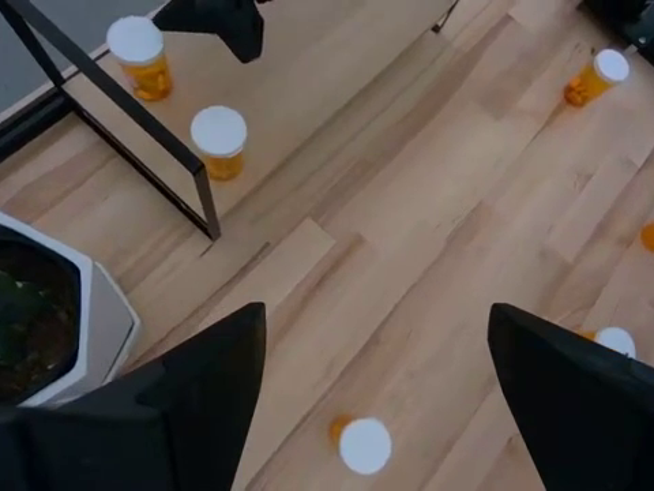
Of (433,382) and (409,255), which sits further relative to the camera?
(409,255)

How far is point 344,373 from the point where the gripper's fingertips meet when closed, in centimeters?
35.5

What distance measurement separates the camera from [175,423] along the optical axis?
2.42 inches

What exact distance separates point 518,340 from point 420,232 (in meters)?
0.417

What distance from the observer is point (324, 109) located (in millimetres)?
467

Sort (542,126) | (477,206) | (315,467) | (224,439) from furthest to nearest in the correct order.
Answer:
(542,126) > (477,206) > (315,467) > (224,439)

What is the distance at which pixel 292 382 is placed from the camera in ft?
1.429

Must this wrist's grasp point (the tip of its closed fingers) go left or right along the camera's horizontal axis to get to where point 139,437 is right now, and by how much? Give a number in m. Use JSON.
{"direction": "left", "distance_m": 0.037}

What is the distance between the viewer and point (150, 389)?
2.54 inches

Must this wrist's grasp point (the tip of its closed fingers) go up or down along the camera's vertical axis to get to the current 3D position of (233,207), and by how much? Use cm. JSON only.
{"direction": "up", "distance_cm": 5.6}

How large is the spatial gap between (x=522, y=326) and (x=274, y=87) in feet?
1.395

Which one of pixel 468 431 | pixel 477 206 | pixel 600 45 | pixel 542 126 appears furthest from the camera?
pixel 600 45

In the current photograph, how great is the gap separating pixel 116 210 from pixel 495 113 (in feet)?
1.511

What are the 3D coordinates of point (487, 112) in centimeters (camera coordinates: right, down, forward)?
(20.5, -17.0, 55.8)

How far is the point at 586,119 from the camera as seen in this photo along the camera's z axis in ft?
1.917

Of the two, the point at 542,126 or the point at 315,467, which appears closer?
the point at 315,467

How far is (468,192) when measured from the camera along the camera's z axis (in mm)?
523

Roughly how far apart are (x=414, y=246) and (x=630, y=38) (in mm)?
464

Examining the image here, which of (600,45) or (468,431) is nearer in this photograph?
(468,431)

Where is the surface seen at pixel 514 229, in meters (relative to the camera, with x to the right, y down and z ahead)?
(0.226, -0.019, 0.522)

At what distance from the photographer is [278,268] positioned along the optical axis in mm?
461

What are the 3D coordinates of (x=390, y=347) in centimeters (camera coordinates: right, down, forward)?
(6.7, 10.7, 46.1)

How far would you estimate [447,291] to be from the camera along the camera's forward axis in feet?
1.601

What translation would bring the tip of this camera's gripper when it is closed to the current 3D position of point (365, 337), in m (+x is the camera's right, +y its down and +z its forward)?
(0.027, 0.076, 0.350)

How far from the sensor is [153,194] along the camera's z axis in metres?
0.457

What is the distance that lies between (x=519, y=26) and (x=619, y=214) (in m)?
0.291

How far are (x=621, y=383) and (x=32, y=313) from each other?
31.8 cm
